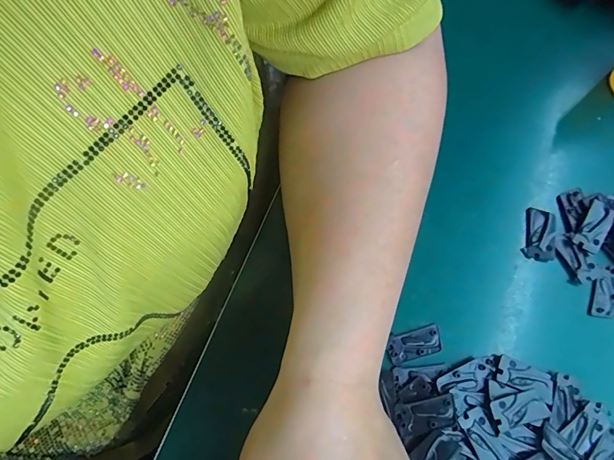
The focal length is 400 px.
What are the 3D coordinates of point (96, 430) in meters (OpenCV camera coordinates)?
(-0.152, 0.145, 0.291)

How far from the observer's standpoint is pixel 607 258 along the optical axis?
0.261 m

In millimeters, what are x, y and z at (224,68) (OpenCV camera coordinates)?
(-31, -61, 151)

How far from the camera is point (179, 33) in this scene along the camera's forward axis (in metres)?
0.141

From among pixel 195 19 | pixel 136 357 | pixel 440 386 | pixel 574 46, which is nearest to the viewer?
pixel 195 19

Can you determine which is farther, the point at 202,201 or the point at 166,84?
the point at 202,201

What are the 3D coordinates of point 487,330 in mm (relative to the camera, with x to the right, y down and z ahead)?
(113, 63, 254)

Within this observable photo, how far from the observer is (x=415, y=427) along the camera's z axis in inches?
9.07

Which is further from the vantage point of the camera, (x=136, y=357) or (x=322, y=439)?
(x=136, y=357)

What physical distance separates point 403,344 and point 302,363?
9.5cm

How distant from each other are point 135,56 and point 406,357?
21.3 cm

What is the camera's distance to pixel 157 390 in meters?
0.298

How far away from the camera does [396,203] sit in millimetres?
204

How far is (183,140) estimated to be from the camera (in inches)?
6.40

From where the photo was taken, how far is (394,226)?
0.202 meters

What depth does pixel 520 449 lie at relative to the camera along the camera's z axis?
0.227m

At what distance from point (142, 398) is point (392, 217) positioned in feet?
0.744

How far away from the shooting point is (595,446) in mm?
230

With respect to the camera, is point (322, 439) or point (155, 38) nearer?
point (155, 38)

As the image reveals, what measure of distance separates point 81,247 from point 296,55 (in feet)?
0.428

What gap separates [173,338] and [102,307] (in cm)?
12.6

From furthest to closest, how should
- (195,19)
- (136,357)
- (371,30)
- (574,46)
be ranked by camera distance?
(574,46) > (136,357) > (371,30) > (195,19)

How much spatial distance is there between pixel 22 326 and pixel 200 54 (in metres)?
0.117
